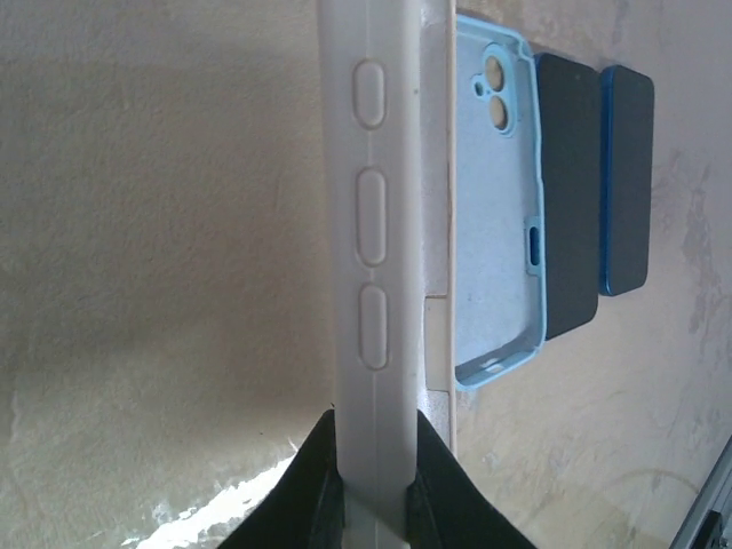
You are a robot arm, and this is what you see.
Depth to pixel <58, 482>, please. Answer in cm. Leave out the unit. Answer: 10.3
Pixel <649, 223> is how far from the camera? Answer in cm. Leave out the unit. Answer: 32.3
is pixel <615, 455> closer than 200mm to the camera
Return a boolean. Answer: false
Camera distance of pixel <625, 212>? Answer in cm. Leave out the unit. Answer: 29.2
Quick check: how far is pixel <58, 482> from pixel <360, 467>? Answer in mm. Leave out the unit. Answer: 86
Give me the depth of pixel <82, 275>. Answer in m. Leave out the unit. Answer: 0.104
